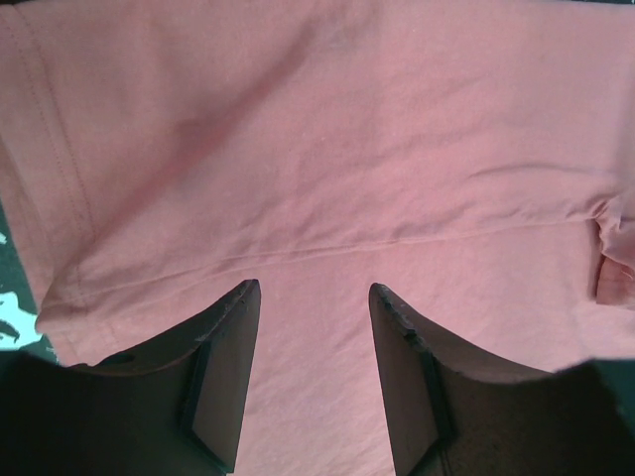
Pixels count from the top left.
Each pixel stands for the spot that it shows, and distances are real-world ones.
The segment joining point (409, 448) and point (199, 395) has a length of 4.9 cm.
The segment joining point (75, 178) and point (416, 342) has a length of 17.3 cm.
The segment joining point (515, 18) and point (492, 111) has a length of 5.4 cm.
